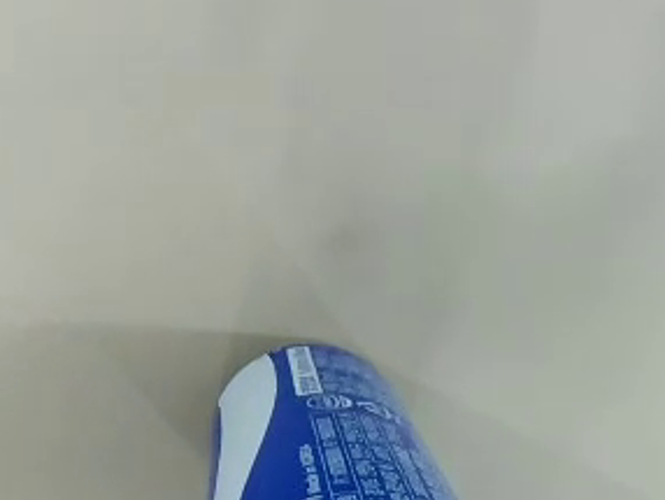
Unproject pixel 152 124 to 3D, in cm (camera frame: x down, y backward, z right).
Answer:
(-3.2, -20.7, -4.5)

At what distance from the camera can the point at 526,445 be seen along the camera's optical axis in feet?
0.761

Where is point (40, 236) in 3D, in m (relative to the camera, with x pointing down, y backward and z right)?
(-0.005, -0.207, -0.074)

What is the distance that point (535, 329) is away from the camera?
0.745 ft

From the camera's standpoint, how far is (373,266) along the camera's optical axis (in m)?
0.219

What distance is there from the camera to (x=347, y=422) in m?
0.160

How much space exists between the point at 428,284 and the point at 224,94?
72mm

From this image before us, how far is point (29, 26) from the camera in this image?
0.653ft

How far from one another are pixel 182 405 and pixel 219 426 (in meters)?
0.014

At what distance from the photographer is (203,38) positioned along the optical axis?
8.08 inches

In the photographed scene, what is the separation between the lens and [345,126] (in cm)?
21.3

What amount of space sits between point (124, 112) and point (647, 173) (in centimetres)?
14.1

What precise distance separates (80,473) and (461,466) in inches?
4.19

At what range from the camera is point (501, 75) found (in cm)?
21.6

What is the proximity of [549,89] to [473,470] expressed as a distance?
10.8 cm

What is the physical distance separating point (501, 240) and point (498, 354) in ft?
0.103

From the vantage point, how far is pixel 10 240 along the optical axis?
20.6 centimetres

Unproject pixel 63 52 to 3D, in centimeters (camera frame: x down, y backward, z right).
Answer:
(-5.1, -20.1, -6.7)
